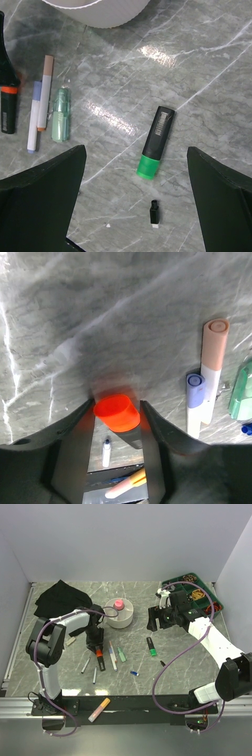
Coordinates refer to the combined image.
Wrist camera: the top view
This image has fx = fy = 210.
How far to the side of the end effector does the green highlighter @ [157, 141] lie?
I'd say 25 millimeters right.

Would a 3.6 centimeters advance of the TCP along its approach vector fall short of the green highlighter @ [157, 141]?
yes

